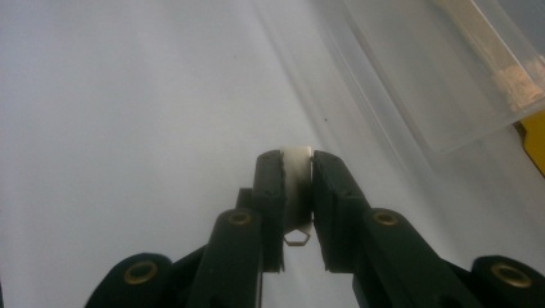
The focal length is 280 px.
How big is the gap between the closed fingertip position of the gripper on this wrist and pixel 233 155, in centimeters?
5.4

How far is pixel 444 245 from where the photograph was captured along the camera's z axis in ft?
0.507

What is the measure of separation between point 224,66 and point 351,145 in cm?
9.3

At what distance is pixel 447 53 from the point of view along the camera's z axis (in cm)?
20.1

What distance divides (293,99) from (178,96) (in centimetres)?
7.0

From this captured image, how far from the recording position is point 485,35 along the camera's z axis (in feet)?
0.680

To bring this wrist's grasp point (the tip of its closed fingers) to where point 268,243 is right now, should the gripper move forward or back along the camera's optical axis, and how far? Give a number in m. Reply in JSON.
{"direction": "back", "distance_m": 0.039}

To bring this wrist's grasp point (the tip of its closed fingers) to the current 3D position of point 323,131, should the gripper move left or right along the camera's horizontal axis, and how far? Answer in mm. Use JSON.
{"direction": "right", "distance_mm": 22}

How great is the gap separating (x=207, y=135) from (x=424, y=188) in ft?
0.430

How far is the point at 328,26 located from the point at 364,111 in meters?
0.069

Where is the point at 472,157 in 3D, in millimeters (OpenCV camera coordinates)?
(127, 2, 176)

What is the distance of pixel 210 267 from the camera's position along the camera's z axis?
52 millimetres

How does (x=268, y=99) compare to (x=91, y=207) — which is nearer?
(x=91, y=207)

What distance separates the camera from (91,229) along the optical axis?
0.447ft

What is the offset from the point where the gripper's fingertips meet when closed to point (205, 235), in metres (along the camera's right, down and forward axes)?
(-0.043, 0.035, 0.029)

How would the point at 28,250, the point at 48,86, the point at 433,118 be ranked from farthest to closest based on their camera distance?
the point at 433,118, the point at 48,86, the point at 28,250

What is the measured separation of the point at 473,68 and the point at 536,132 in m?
0.058

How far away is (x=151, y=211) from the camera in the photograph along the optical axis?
0.142 meters

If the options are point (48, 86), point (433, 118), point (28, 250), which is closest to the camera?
point (28, 250)

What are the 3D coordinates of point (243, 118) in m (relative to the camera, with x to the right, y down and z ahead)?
(-0.017, -0.021, 0.165)

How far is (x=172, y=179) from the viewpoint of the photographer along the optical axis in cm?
14.9

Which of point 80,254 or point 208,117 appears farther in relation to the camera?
point 208,117

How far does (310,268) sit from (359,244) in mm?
81

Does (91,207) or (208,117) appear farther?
(208,117)

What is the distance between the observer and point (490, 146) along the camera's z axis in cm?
18.0

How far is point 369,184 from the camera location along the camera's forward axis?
6.34 inches

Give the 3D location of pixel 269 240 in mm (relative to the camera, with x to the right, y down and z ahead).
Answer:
(-1, 23, 73)
